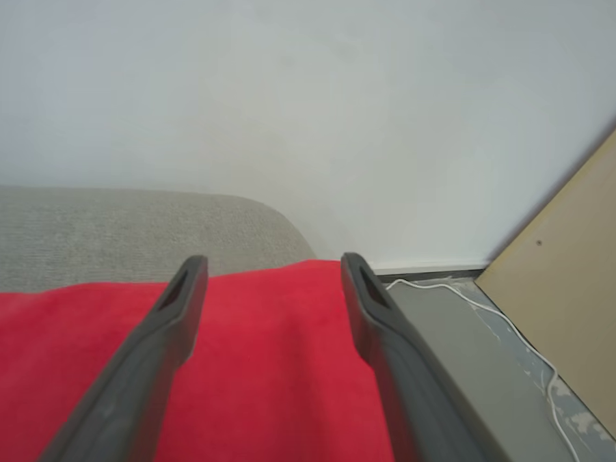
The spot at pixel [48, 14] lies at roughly 30.5 centimetres from the camera.
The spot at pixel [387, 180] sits 60.1 centimetres from the camera.
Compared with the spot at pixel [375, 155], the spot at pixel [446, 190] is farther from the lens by 12.2 centimetres.
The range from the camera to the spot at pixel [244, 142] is 46.1 centimetres.
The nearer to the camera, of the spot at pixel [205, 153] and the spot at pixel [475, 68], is the spot at pixel [205, 153].
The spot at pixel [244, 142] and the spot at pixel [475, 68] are 36.6 centimetres apart.
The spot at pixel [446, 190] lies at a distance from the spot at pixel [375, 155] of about 20.8 centimetres.
